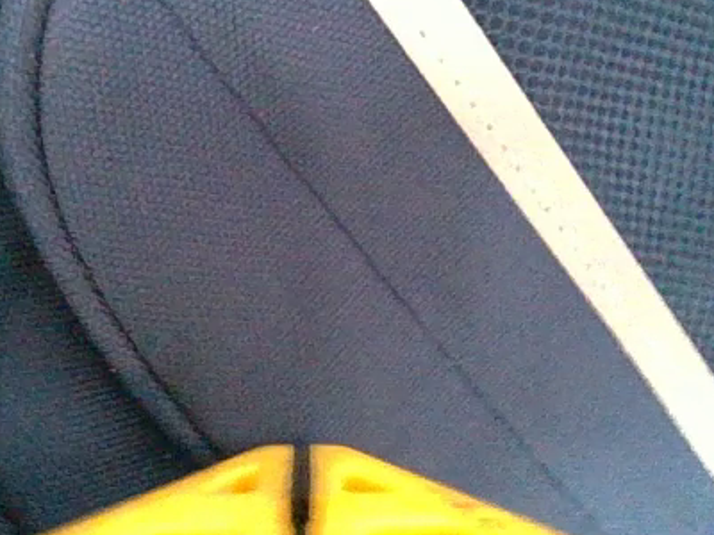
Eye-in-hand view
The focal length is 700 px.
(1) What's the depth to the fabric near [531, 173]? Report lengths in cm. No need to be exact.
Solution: 10 cm
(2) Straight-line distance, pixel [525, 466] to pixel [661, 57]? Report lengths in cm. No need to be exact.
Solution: 6 cm
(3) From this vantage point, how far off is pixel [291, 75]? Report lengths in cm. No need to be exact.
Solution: 9 cm
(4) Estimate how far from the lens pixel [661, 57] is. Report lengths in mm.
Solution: 97 mm
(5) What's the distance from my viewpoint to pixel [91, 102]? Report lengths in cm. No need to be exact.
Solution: 8 cm
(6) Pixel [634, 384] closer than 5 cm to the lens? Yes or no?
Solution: no
